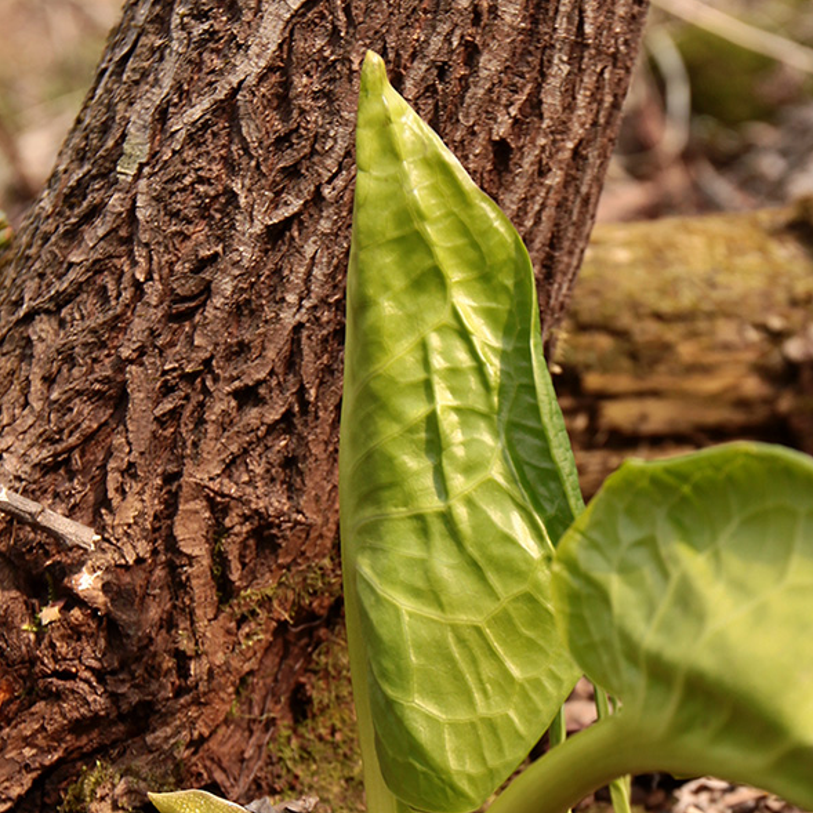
Quick one: depth of the broad green leaf at (447,469)?
1: 0.290 m 2: 0.465 m
Answer:
2: 0.465 m
Checking: how far is the skunk cabbage plant at (498,643) from my camera right now?
1: 0.460 m 2: 0.772 m 3: 0.274 m
Answer:
1: 0.460 m
Can you measure the skunk cabbage plant at (498,643) to the broad green leaf at (447,469)?
1: 0.047 m 2: 0.023 m
Answer:
1: 0.047 m
Please report the distance between the lens and point (109,678).
1: 1.126 m 2: 0.556 m
Answer:
2: 0.556 m
How far is point (79,643) from point (290,436)?
1: 0.043 m 2: 0.090 m
Answer:
2: 0.090 m
What is the Euclidean distance between point (109,678) and point (567,18)?
1: 0.248 m 2: 0.088 m 3: 0.053 m 4: 0.148 m
Answer:
1: 0.248 m
what is distance of point (567,18) to the camera
1: 1.247 m 2: 2.737 m 3: 0.568 m
Answer:
3: 0.568 m
